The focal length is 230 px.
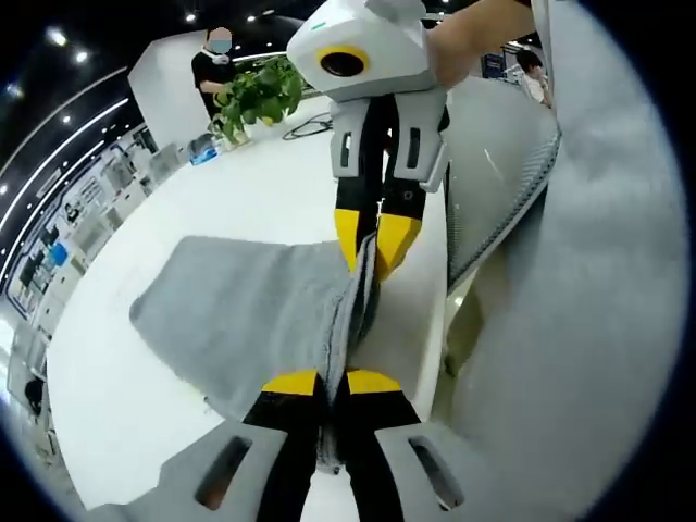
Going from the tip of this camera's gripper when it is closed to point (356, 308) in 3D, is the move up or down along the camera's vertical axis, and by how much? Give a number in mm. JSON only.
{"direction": "up", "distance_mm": 25}

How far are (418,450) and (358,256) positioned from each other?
0.124 m

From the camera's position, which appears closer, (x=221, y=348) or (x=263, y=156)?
(x=221, y=348)

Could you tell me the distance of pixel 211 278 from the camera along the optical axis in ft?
0.865

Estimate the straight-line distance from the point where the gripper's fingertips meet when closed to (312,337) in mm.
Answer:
68

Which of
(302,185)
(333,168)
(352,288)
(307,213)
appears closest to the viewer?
(352,288)

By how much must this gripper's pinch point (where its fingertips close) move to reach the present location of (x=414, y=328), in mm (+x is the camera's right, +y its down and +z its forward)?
(64, 3, 55)

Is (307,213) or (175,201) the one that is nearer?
(307,213)

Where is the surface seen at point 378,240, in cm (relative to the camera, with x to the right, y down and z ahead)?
(2.5, -1.5, 14.7)

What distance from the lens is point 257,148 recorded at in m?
0.667

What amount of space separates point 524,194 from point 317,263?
0.691 feet

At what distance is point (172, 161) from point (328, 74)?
3.065m

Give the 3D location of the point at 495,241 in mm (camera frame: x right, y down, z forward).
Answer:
(132, -20, 164)

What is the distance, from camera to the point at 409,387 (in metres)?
0.148

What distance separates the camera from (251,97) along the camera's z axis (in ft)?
1.852

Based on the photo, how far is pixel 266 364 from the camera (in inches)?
7.03

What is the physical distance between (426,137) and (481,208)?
0.123m

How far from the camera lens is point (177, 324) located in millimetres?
224

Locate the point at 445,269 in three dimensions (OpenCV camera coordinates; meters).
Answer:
(0.104, 0.004, 0.212)

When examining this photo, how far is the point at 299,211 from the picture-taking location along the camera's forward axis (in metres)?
0.328

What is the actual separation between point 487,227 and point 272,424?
21.3 centimetres

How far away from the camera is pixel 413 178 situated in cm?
12.7

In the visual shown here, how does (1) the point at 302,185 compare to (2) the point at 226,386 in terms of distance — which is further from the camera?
(1) the point at 302,185

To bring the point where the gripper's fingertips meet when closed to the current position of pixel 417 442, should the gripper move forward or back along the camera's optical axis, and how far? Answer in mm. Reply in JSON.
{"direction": "back", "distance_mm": 73}

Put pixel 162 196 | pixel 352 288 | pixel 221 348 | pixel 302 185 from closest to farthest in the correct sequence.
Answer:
pixel 352 288 → pixel 221 348 → pixel 302 185 → pixel 162 196

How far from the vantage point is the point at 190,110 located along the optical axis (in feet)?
6.447

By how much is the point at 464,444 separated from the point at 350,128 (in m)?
0.183
